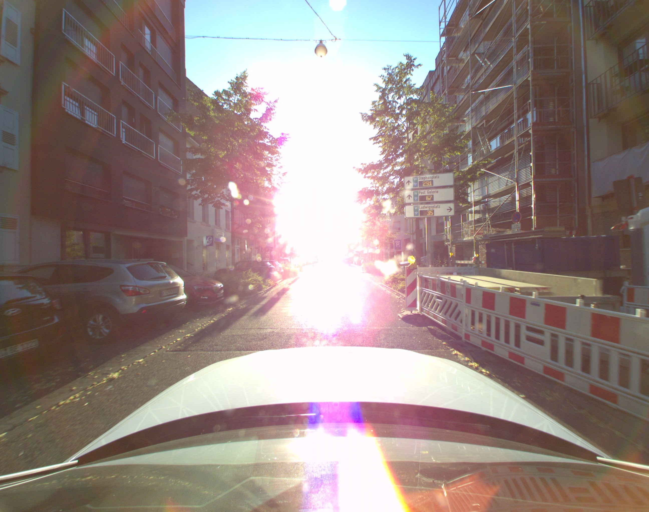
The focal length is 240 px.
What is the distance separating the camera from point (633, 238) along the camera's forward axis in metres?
4.40

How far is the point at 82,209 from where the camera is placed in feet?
32.5

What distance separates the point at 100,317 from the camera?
4.63 metres

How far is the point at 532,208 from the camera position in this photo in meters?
10.6

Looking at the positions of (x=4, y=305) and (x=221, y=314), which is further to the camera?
(x=221, y=314)

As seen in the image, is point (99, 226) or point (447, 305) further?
point (99, 226)

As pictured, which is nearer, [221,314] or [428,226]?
[221,314]

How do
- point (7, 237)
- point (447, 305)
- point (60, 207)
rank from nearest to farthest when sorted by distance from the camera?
point (447, 305) → point (7, 237) → point (60, 207)

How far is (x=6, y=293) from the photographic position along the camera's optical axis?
344 cm

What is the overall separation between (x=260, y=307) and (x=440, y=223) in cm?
1922

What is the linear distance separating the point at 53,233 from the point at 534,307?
14211 mm

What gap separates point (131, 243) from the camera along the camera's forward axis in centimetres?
1606

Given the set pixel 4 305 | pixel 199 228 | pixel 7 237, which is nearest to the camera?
pixel 4 305

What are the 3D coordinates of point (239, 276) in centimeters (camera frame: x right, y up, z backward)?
(-402, -97, -1093)

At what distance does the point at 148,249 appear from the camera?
1667 centimetres

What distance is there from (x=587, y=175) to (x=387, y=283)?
28.4 ft

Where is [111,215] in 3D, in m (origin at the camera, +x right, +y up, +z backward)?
(-10.05, 1.78, -11.23)

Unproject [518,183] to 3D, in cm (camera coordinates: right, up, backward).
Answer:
(778, 287, -996)

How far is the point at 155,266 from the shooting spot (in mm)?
5415

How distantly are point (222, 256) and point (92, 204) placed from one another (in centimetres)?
1269

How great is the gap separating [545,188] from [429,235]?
14199 millimetres

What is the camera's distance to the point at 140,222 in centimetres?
1291

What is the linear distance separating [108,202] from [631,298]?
17.0m
